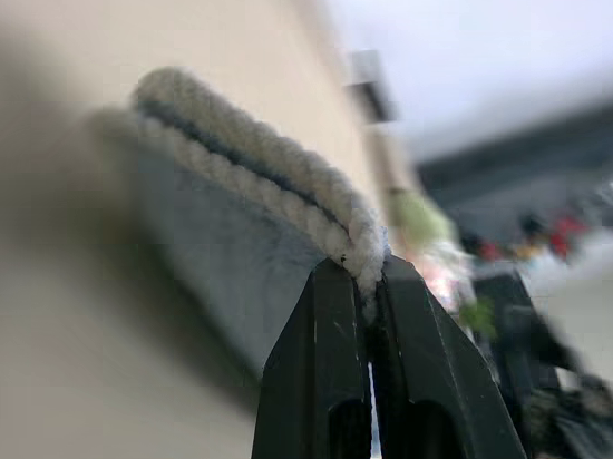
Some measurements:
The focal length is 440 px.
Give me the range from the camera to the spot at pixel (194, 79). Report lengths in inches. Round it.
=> 4
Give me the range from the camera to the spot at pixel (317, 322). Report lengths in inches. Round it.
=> 3
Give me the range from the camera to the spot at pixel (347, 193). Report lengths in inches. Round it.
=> 3
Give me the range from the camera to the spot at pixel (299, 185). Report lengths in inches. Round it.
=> 3
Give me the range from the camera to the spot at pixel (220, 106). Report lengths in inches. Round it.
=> 4
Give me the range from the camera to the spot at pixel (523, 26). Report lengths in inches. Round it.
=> 33
